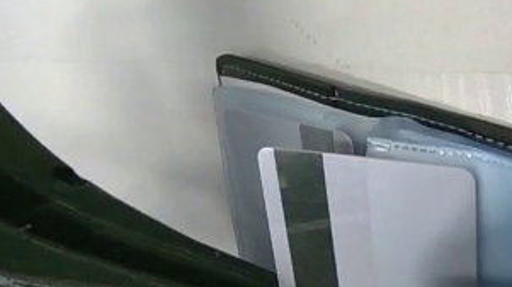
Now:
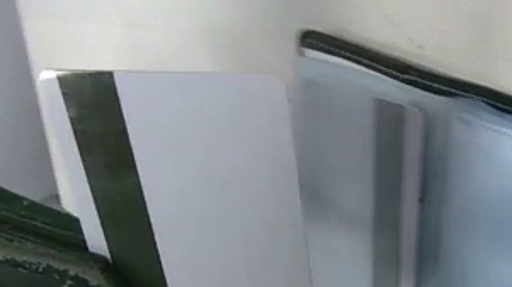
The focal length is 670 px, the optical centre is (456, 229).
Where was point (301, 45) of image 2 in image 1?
[220, 72]
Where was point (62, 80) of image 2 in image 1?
moved
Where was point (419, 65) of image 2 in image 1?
[347, 85]
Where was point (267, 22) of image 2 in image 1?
[187, 49]
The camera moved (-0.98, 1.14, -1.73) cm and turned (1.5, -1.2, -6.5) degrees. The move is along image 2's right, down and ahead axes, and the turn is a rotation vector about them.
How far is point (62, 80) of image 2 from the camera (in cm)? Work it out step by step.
Match in image 1: it moved, so can't triangulate
Depth by eye ~ 14.1 cm
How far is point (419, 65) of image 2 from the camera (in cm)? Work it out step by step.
Match in image 1: (347, 85)
Lens distortion: small
With the camera's turn undone = (347, 85) rotated by (-1.5, 1.2, 6.5) degrees = (378, 93)
Shift in x = 378 - 419 = -41 px
Pixels from centre = 378 - 456 = -78 px
Depth = (focal length * move right - pixels from centre * move ahead) / shift = (670 * (-0.98) - (-78) * (-1.73)) / (-41) = (-656.6 - 134.94) / (-41) = -791.54 / (-41) = 19.3 cm
